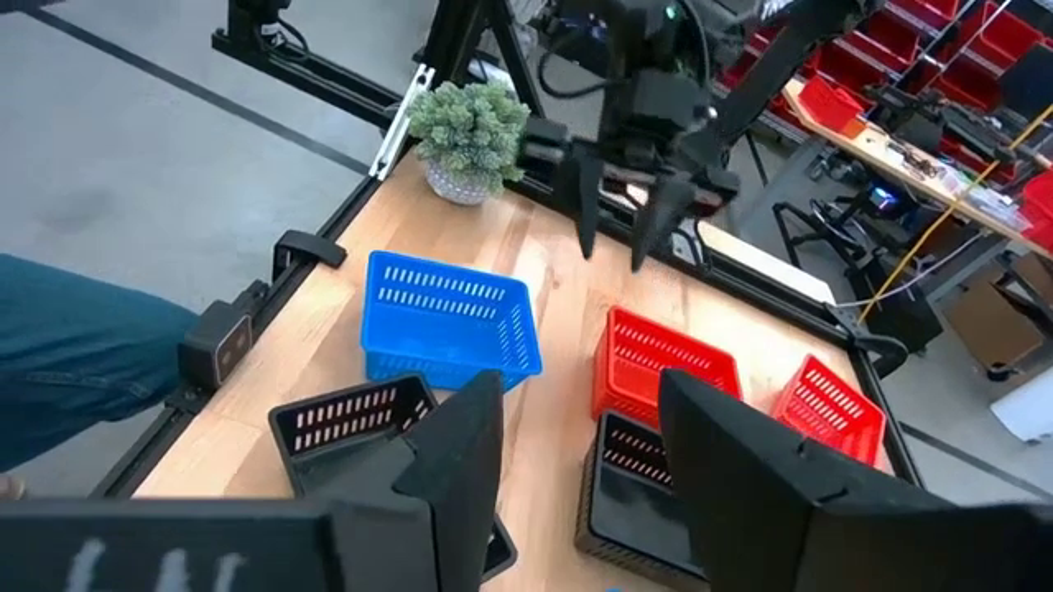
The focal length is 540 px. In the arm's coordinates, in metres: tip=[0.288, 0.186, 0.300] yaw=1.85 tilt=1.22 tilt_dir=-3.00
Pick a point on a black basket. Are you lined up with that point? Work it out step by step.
Black basket: at (326, 426)
Where the gripper would land if lowered vertically: below the image
Error right in the image: about -0.067 m
Error up in the image: about 0.151 m
Image right, in the arm's axes = (cos(yaw), sin(yaw)) = (cos(1.85), sin(1.85)) = (-0.276, 0.961)
Image up, in the arm's axes = (-sin(yaw), cos(yaw)) = (-0.961, -0.276)
Move = error right * image right + error up * image up = -0.067 * (-0.276, 0.961) + 0.151 * (-0.961, -0.276) = (-0.127, -0.106) m
New position = tip + move = (0.288, 0.186) + (-0.127, -0.106) = (0.161, 0.080) m
Distance to move = sqrt((-0.127)^2 + (-0.106)^2) = 0.165 m
Lined up (within 0.02 m)? 0.165 >= 0.02, so no
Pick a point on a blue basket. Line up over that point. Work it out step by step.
Blue basket: at (448, 319)
Where the gripper would land if lowered vertically: below the image
Error right in the image: about 0.007 m
Error up in the image: about 0.309 m
Image right, in the arm's axes = (cos(yaw), sin(yaw)) = (cos(1.85), sin(1.85)) = (-0.276, 0.961)
Image up, in the arm's axes = (-sin(yaw), cos(yaw)) = (-0.961, -0.276)
Move = error right * image right + error up * image up = 0.007 * (-0.276, 0.961) + 0.309 * (-0.961, -0.276) = (-0.299, -0.079) m
New position = tip + move = (0.288, 0.186) + (-0.299, -0.079) = (-0.011, 0.107) m
Distance to move = sqrt((-0.299)^2 + (-0.079)^2) = 0.309 m
Lined up already (within 0.02 m)? 0.309 >= 0.02, so no
